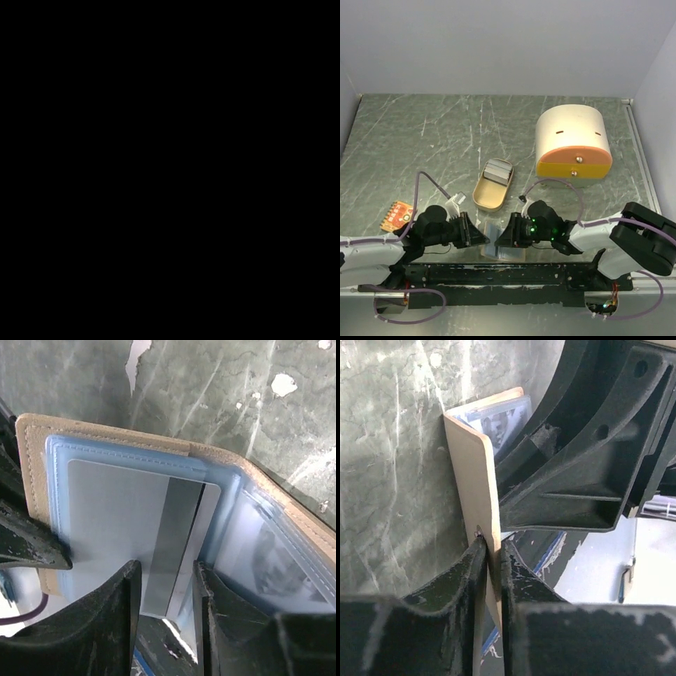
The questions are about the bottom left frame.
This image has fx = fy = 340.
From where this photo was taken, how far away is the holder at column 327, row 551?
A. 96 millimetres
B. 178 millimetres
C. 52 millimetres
A.
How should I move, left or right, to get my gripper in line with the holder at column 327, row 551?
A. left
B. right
B.
